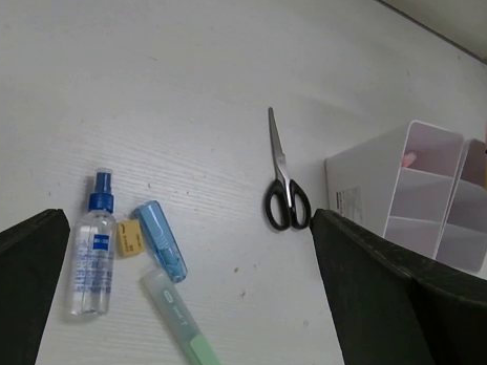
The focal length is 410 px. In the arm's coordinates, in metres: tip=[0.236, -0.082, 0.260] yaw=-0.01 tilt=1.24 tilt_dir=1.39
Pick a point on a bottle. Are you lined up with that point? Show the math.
Bottle: at (92, 253)
Spot straight below the gripper: (77, 267)
Offset right in the image: about 0.011 m
Offset up in the image: about 0.012 m
Image right, in the arm's axes = (cos(yaw), sin(yaw)) = (cos(-0.01), sin(-0.01)) = (1.000, -0.010)
Image up, in the arm's axes = (-sin(yaw), cos(yaw)) = (0.010, 1.000)
Move = offset right * image right + offset up * image up = 0.011 * (1.000, -0.010) + 0.012 * (0.010, 1.000) = (0.011, 0.012) m
New position = tip + move = (0.236, -0.082) + (0.011, 0.012) = (0.247, -0.070) m
Distance to move = sqrt(0.011^2 + 0.012^2) = 0.016 m
Lined up (within 0.02 m)? 0.016 < 0.02, so yes
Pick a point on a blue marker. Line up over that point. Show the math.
Blue marker: at (162, 241)
Spot straight below the gripper: (77, 267)
Offset right in the image: about 0.080 m
Offset up in the image: about 0.028 m
Image right, in the arm's axes = (cos(yaw), sin(yaw)) = (cos(-0.01), sin(-0.01)) = (1.000, -0.010)
Image up, in the arm's axes = (-sin(yaw), cos(yaw)) = (0.010, 1.000)
Move = offset right * image right + offset up * image up = 0.080 * (1.000, -0.010) + 0.028 * (0.010, 1.000) = (0.080, 0.027) m
New position = tip + move = (0.236, -0.082) + (0.080, 0.027) = (0.316, -0.055) m
Distance to move = sqrt(0.080^2 + 0.027^2) = 0.084 m
Already lined up (within 0.02 m)? 0.084 >= 0.02, so no
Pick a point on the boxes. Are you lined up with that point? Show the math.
Boxes: at (413, 190)
Spot straight below the gripper: (77, 267)
Offset right in the image: about 0.386 m
Offset up in the image: about 0.102 m
Image right, in the arm's axes = (cos(yaw), sin(yaw)) = (cos(-0.01), sin(-0.01)) = (1.000, -0.010)
Image up, in the arm's axes = (-sin(yaw), cos(yaw)) = (0.010, 1.000)
Move = offset right * image right + offset up * image up = 0.386 * (1.000, -0.010) + 0.102 * (0.010, 1.000) = (0.387, 0.098) m
New position = tip + move = (0.236, -0.082) + (0.387, 0.098) = (0.623, 0.016) m
Distance to move = sqrt(0.387^2 + 0.098^2) = 0.399 m
Lined up (within 0.02 m)? 0.399 >= 0.02, so no
